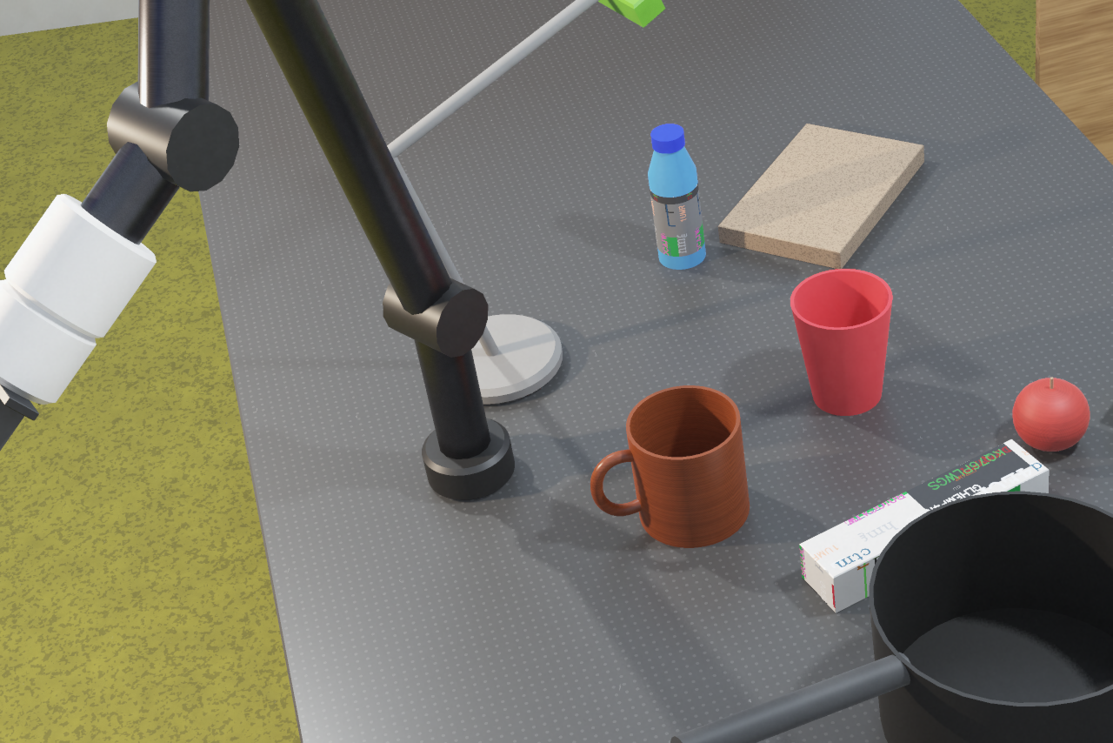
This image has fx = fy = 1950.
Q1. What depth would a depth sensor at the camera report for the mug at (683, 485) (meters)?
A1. approximately 1.50 m

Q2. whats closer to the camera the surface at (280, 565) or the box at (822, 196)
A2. the surface at (280, 565)

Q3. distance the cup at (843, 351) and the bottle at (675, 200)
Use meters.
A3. approximately 0.28 m

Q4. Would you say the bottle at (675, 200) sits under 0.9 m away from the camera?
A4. no

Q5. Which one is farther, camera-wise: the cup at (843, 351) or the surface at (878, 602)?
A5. the cup at (843, 351)

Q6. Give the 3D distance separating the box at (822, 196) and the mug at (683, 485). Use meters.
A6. approximately 0.47 m

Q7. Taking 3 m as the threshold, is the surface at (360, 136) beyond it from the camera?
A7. no

